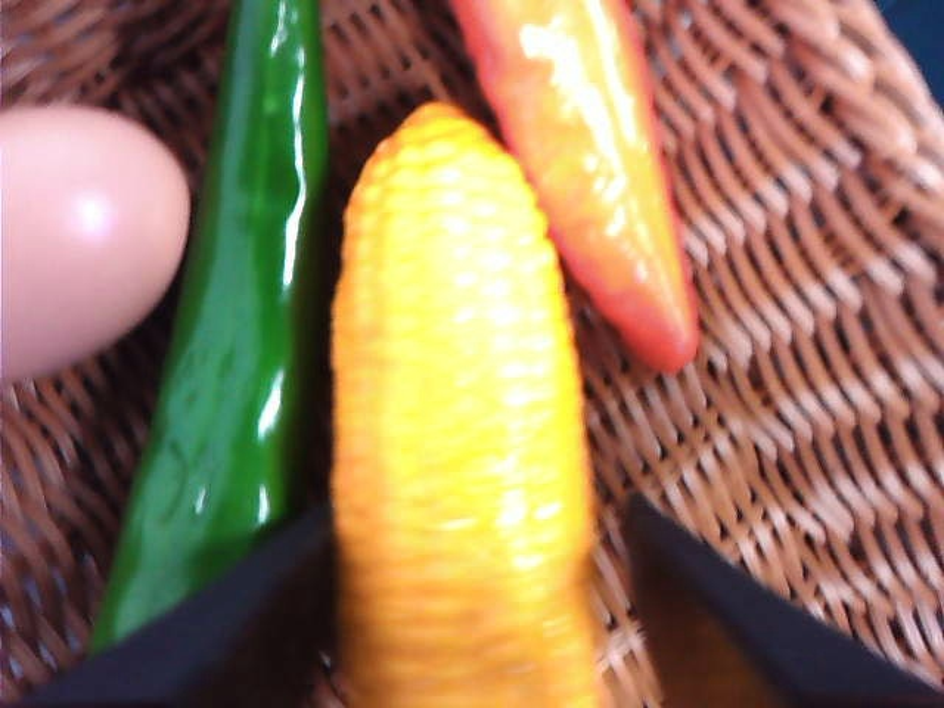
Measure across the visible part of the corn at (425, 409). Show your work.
Actual size ~ 4.3 cm
Opposite edges: (334, 415), (583, 401)
Apparent size = sqrt((583 - 334)**2 + (415 - 401)**2) = 249 px
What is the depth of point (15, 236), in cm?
11.6
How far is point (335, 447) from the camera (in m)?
0.113
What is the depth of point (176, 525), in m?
0.117
